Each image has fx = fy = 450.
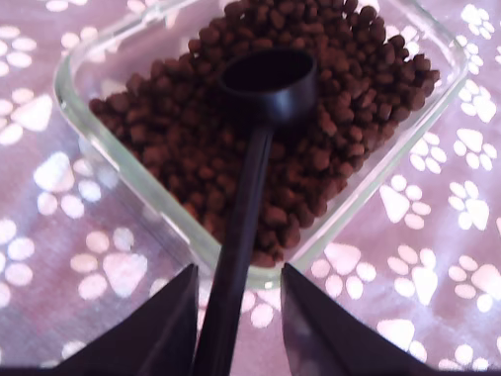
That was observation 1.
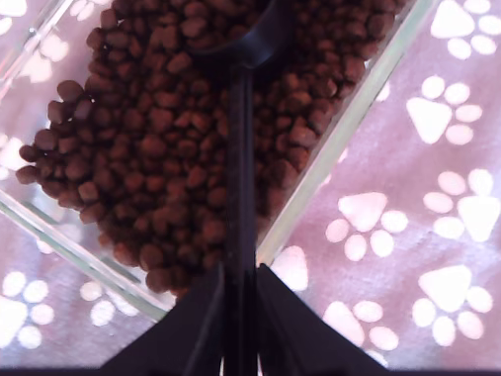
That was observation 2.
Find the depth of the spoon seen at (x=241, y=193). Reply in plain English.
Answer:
141 mm.
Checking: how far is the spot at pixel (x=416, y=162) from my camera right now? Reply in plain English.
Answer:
It's about 203 mm away.
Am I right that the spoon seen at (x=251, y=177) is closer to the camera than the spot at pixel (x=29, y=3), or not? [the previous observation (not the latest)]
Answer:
yes
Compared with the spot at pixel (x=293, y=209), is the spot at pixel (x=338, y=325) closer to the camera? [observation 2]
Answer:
no
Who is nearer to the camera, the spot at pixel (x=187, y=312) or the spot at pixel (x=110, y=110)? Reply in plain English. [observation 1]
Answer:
The spot at pixel (x=187, y=312), it seems.
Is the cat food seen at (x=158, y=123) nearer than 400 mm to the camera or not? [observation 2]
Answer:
yes
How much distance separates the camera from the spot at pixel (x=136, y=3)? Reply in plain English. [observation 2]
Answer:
That's 178 mm.
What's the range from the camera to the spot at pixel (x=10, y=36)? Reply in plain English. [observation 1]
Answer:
225 mm, roughly.
